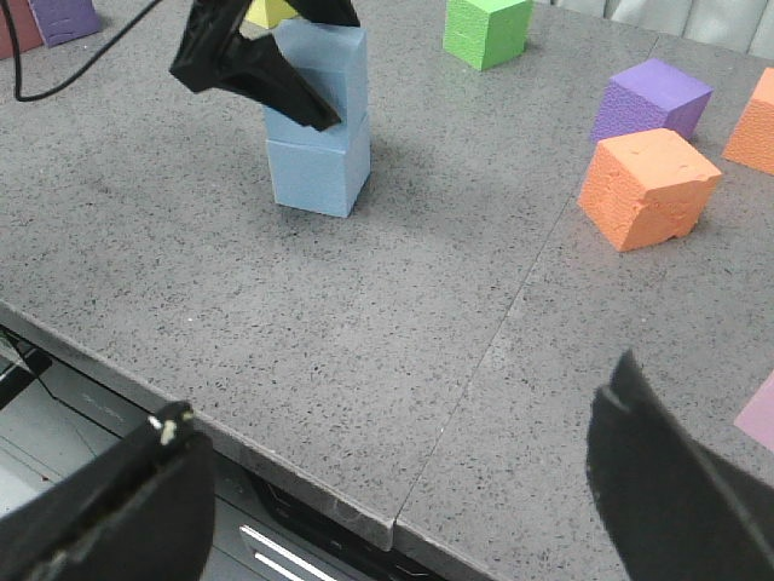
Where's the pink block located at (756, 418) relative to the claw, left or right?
Going by the photo, right.
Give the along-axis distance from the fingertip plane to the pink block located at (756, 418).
Roughly 0.190 m ahead of the tips.
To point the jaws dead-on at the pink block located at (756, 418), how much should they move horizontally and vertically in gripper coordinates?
Shift 0.204 m right and 0.121 m down.
